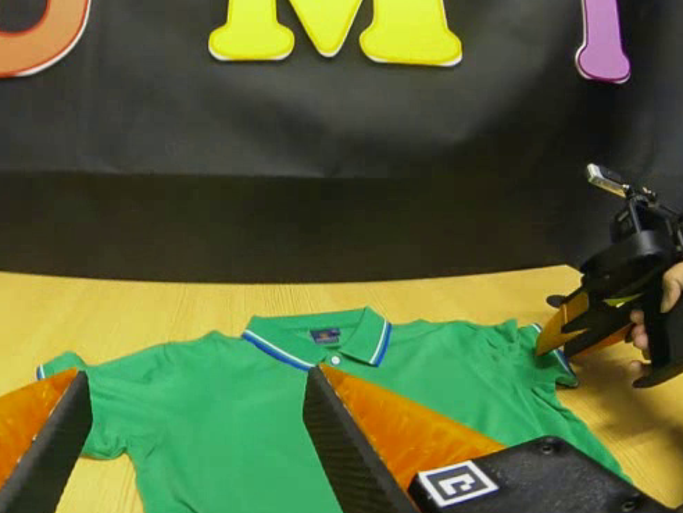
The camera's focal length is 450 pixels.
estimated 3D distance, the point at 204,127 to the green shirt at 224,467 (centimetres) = 42
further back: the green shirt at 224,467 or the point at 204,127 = point at 204,127
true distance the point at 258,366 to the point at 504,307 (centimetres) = 34
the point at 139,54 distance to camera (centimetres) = 45
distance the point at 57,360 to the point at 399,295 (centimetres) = 43
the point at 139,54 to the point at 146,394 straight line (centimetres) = 45
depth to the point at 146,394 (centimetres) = 33
